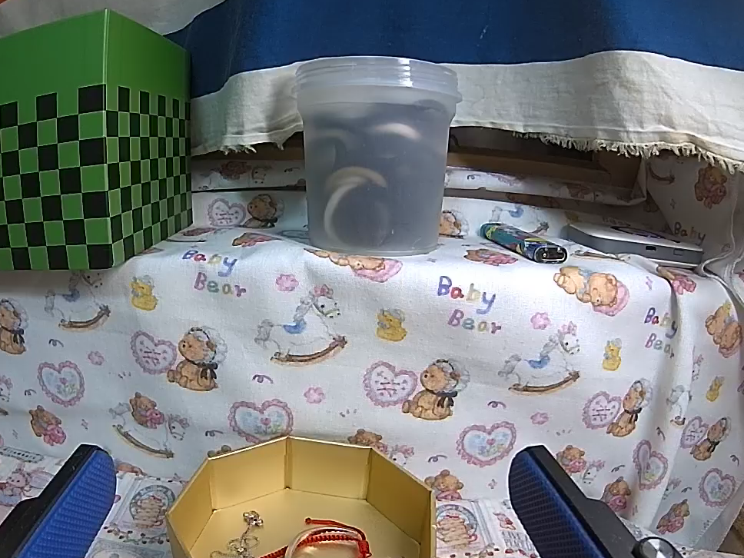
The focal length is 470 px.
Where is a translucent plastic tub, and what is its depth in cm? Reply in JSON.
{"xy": [375, 117], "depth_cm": 22.3}
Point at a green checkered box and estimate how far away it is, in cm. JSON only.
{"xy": [42, 148], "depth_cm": 19.9}
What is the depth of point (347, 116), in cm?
22.7
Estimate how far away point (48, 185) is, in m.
0.20
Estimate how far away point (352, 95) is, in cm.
22.0
